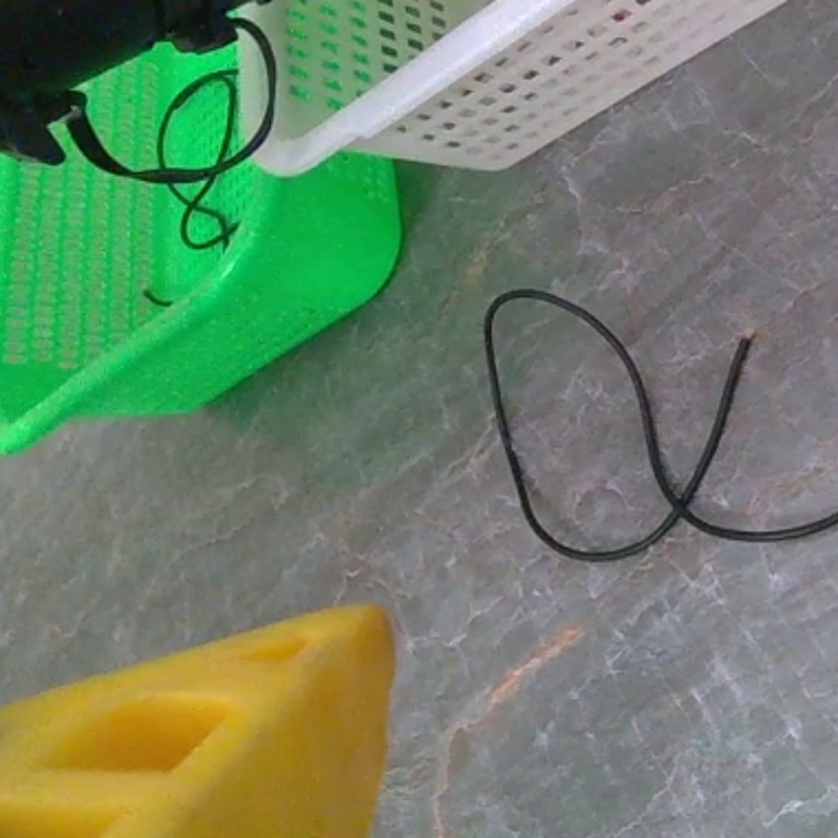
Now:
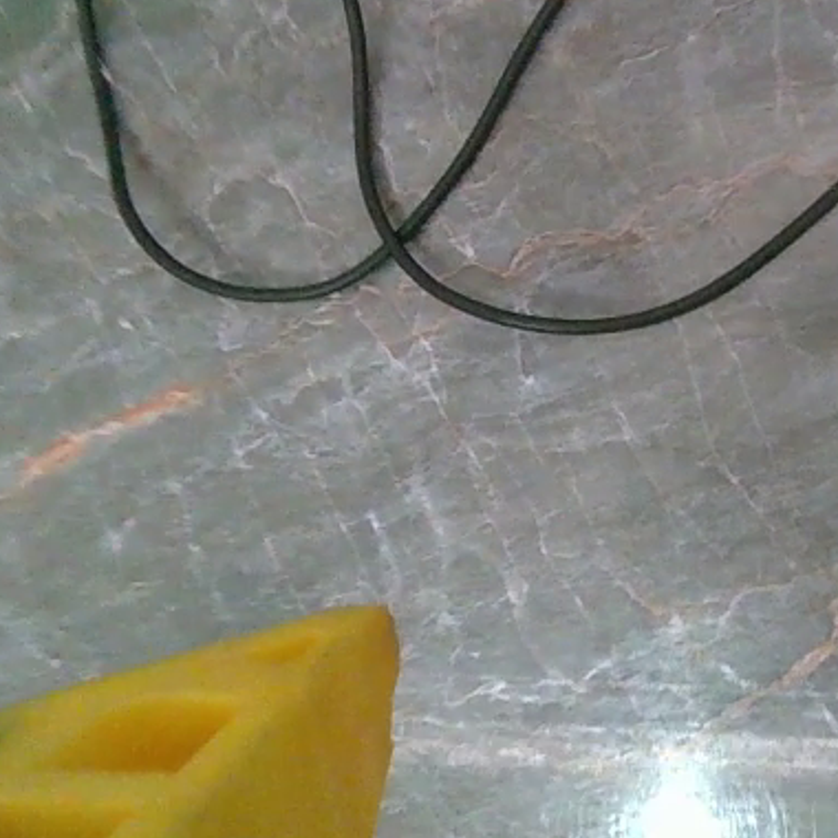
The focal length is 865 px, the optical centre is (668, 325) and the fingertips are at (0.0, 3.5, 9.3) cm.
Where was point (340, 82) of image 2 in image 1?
[636, 420]
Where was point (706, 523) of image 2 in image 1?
out of view
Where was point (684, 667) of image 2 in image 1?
out of view
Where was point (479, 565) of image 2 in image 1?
[766, 713]
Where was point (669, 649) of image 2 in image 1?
out of view
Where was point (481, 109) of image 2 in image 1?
[715, 414]
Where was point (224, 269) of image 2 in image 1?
[587, 546]
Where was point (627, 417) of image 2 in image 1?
out of view
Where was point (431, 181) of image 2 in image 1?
[694, 465]
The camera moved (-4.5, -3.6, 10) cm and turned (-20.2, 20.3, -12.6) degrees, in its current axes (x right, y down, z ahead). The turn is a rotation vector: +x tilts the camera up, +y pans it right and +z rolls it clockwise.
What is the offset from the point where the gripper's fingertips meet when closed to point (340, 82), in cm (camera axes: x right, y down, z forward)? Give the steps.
Same point in image 1: (636, 420)
Lens distortion: small, but the shift is too small to rely on once the turn is undone
Depth by eye ≈ 19.3 cm
Right of the camera = (x - centre x) * depth / focal length = (340 - 668) * 19.3 / 865 = -7.3 cm
Down from the camera = (y - centre y) * depth / focal length = (82 - 325) * 19.3 / 865 = -5.4 cm
Offset = (right, down, depth) - fingertips = (-7.3, -5.4, 19.3) - (0.0, 3.5, 9.3) = (-7.3, -8.9, 10.0) cm
Would closing now pinch that exact spot? no
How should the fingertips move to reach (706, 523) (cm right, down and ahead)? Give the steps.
Same point in image 1: out of view, so can't triangulate
Depth by eye ≈ 17.8 cm
Right of the camera = (x - centre x) * depth / focal length = (706 - 668) * 17.8 / 865 = 0.8 cm
Down from the camera = (y - centre y) * depth / focal length = (523 - 325) * 17.8 / 865 = 4.1 cm
Offset = (right, down, depth) - fingertips = (0.8, 4.1, 17.8) - (0.0, 3.5, 9.3) = (0.8, 0.6, 8.5) cm
Would closing now pinch that exact spot? no
